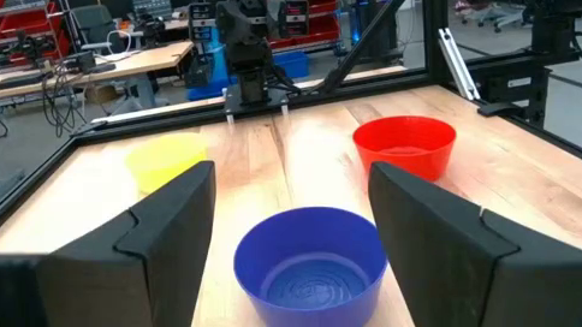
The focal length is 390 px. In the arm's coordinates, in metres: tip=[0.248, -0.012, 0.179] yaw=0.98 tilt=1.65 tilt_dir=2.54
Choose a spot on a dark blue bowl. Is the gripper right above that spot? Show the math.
Dark blue bowl: at (310, 262)
Where the gripper would land: below the picture
Offset right in the picture ≈ 0.008 m
Offset up in the picture ≈ 0.200 m
Picture right, in the arm's axes = (cos(yaw), sin(yaw)) = (cos(0.98), sin(0.98)) = (0.557, 0.830)
Picture up, in the arm's axes = (-sin(yaw), cos(yaw)) = (-0.830, 0.557)
Move = offset right · picture right + offset up · picture up = 0.008 · (0.557, 0.830) + 0.200 · (-0.830, 0.557) = (-0.162, 0.118) m
Goal = tip + move = (0.248, -0.012) + (-0.162, 0.118) = (0.086, 0.106) m
Distance to move = √((-0.162)² + 0.118²) = 0.200 m
Lined up (within 0.02 m)? 0.200 ≥ 0.02, so no
